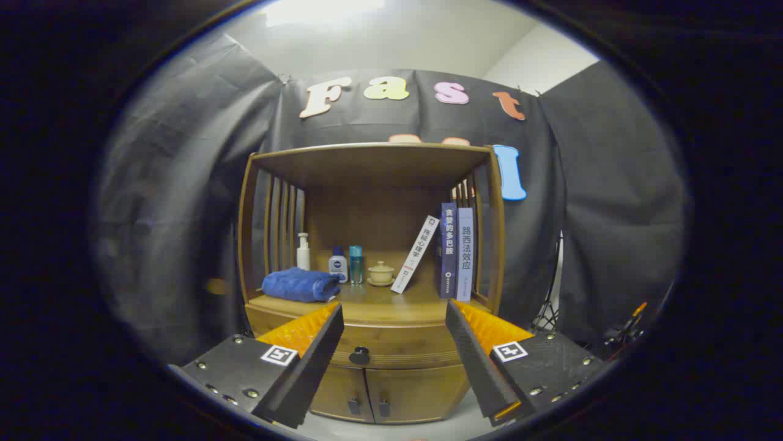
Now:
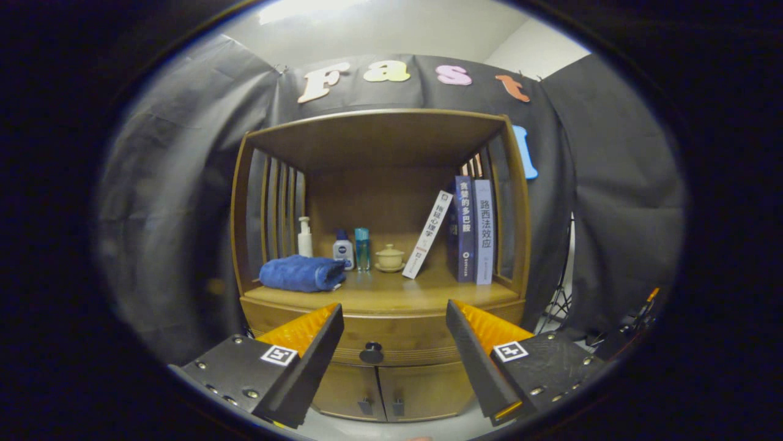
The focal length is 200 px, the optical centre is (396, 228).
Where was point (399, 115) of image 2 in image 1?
[391, 148]
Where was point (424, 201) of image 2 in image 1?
[415, 222]
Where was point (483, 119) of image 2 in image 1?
[468, 151]
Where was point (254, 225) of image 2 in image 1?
[257, 239]
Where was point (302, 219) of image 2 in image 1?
[301, 235]
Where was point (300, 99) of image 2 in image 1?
[301, 114]
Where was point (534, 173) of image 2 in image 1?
[523, 193]
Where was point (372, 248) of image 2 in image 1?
[365, 264]
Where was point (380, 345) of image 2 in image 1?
[367, 349]
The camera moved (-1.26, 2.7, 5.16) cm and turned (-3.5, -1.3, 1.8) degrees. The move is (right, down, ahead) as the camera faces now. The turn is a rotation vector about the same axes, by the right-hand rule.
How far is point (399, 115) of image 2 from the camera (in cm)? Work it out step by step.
Same point in image 1: (391, 148)
Lens distortion: too large to triangulate
Depth by eye ≈ 30.1 cm
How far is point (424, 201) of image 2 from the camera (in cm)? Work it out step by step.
Same point in image 1: (415, 222)
Lens distortion: small
Corrected for the turn = (415, 222) rotated by (3.5, 1.3, -1.8) degrees = (419, 209)
Shift in y = 209 - 201 = 8 px, too small to triangulate
Depth by eye ≈ 63.6 cm
